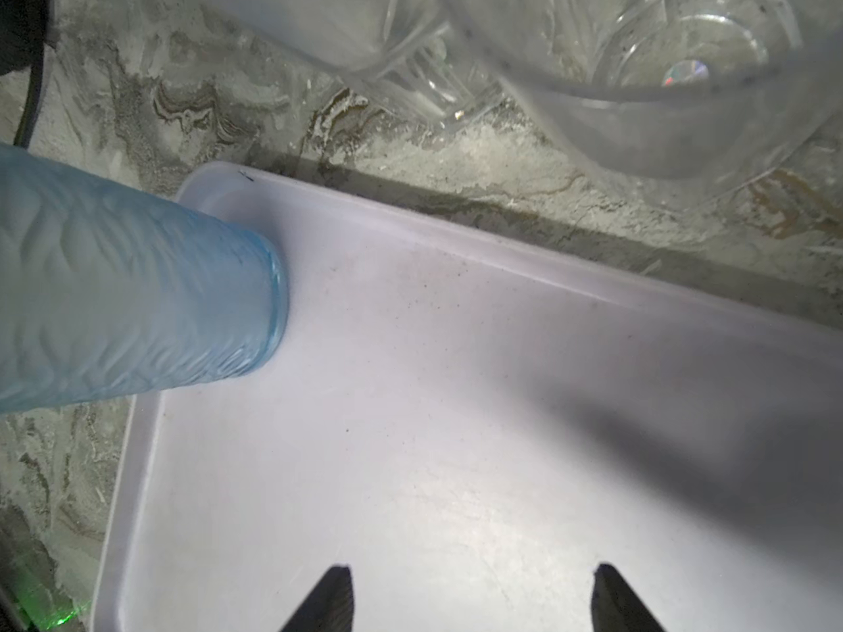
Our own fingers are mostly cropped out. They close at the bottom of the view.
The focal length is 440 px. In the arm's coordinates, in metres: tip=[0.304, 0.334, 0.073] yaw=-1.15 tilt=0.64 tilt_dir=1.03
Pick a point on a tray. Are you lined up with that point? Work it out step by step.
Tray: at (477, 434)
Spot straight below the gripper: (545, 511)
Offset right in the image ≈ -0.025 m
Offset up in the image ≈ 0.022 m
Image right, in the arm's axes = (cos(yaw), sin(yaw)) = (cos(-1.15), sin(-1.15)) = (0.408, -0.913)
Image up, in the arm's axes = (-sin(yaw), cos(yaw)) = (0.913, 0.408)
Move = offset right · image right + offset up · image up = -0.025 · (0.408, -0.913) + 0.022 · (0.913, 0.408) = (0.010, 0.032) m
New position = tip + move = (0.304, 0.334) + (0.010, 0.032) = (0.314, 0.366) m
Distance to move = √(0.010² + 0.032²) = 0.034 m
Lined up (within 0.02 m)? 0.034 ≥ 0.02, so no
